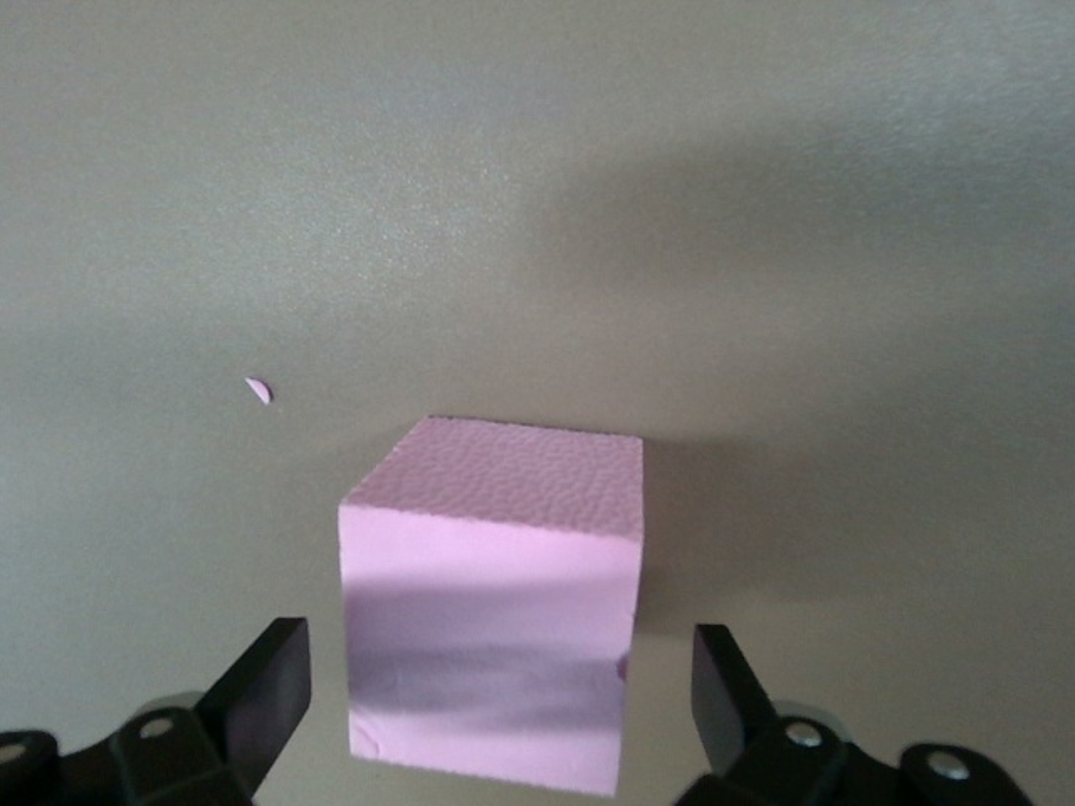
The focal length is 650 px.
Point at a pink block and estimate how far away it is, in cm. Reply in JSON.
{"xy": [491, 538], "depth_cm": 12.4}
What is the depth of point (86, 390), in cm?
19.2
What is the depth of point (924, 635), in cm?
18.4
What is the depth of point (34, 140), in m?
0.172
